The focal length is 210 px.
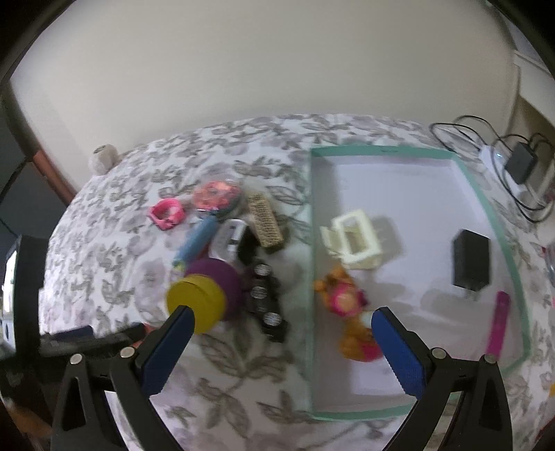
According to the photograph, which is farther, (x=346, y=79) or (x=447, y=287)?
(x=346, y=79)

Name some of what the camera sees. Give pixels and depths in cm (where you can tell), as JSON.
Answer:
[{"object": "white-and-black gadget", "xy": [233, 240], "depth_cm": 19.9}, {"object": "magenta stick", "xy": [498, 325]}, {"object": "black toy car", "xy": [265, 302], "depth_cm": 16.3}, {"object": "cream clip-like stand", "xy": [352, 240], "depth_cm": 18.0}, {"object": "tan patterned block", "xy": [265, 224], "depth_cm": 22.3}, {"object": "black charger plug", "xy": [471, 258]}]

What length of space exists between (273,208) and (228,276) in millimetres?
112

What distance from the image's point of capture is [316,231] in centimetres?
22.0

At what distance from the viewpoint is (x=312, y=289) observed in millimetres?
161

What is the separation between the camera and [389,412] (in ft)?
0.336

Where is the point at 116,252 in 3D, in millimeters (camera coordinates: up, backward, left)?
(-13, -275, 273)

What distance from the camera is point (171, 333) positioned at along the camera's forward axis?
0.079 metres

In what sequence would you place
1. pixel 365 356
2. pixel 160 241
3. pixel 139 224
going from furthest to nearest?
pixel 139 224 > pixel 160 241 > pixel 365 356

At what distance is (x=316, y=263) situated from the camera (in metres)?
0.202

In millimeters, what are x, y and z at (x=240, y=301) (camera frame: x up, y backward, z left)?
(-48, -175, 35)

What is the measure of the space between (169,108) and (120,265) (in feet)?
1.491

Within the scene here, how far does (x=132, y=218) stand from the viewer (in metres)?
0.313

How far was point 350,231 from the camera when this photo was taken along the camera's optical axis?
18.5 cm

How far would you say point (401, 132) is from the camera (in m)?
0.307

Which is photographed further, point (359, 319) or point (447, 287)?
point (447, 287)

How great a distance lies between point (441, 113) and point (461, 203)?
0.293m

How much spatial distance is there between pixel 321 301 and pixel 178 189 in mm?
287
